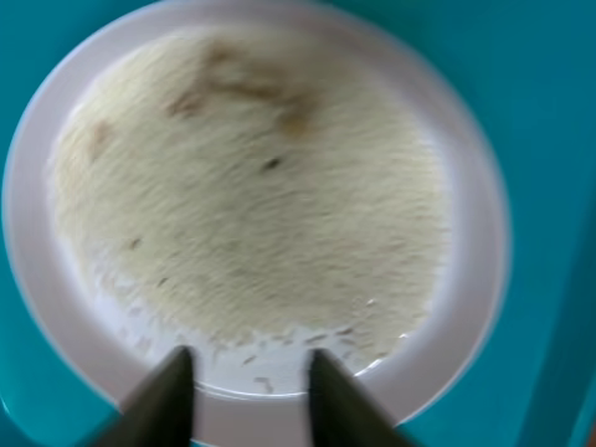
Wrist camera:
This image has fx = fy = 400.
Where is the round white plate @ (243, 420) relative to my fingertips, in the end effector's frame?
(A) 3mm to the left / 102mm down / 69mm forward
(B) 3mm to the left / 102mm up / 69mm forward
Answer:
A
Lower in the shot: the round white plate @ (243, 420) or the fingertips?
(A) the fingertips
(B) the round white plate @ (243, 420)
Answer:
B
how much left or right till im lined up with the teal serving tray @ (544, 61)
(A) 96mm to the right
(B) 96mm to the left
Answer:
A
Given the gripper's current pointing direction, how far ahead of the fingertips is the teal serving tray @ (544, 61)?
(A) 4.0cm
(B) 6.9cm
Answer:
B
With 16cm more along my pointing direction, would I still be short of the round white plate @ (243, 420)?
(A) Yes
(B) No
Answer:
B
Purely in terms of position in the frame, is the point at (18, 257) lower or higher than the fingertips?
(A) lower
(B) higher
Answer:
B
